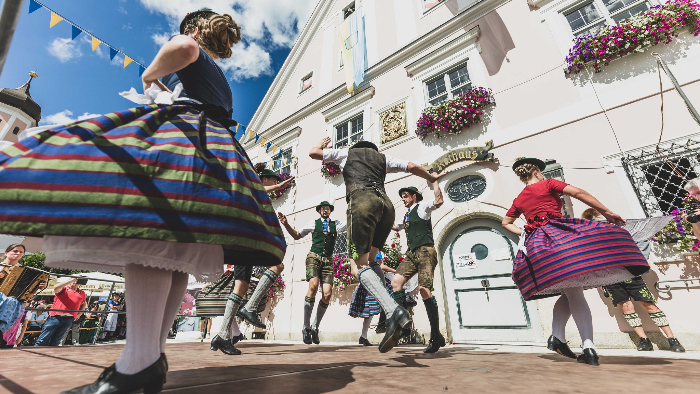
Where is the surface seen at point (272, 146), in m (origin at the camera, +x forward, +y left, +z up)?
(11.91, 3.05, 2.01)

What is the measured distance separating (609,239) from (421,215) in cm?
238

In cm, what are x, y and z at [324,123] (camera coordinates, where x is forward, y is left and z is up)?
(1019, 85, 248)

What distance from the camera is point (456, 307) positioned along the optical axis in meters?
5.66

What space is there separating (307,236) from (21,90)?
40.1 m

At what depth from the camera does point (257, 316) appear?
3.73 m

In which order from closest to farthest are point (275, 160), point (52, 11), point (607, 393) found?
point (607, 393) < point (52, 11) < point (275, 160)

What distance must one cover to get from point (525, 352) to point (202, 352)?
349 cm

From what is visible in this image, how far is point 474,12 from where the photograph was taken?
7.51 m

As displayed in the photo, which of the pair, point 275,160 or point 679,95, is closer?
point 679,95

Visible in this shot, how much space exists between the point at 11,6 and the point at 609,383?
96.1 inches

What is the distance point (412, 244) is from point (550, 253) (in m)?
2.14

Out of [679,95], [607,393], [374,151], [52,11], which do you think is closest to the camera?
[607,393]

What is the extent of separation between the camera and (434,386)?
46.8 inches

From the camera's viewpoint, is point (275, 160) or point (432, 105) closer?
point (432, 105)

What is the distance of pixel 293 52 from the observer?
13.1 m

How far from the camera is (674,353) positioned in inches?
137

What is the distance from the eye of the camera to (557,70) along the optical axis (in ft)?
18.7

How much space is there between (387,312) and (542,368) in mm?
939

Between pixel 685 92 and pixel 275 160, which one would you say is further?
pixel 275 160

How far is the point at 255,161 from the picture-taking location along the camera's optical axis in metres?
12.6

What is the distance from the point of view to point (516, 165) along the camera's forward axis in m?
3.10

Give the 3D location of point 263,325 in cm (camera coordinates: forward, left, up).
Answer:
(346, 100, -147)
